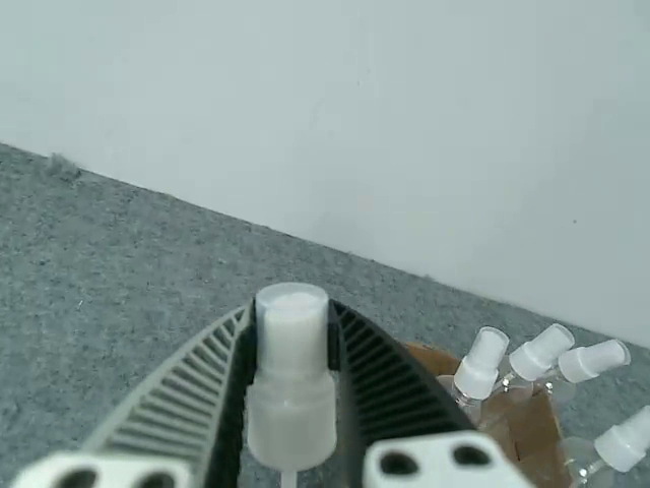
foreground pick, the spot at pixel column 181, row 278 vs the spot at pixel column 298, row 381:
The spot at pixel column 298, row 381.
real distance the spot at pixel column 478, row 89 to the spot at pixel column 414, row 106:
0.056 metres.
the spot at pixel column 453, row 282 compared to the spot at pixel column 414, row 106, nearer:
The spot at pixel column 414, row 106.
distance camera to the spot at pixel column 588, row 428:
0.422 metres.
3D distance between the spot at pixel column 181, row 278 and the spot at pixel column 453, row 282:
0.306 metres.
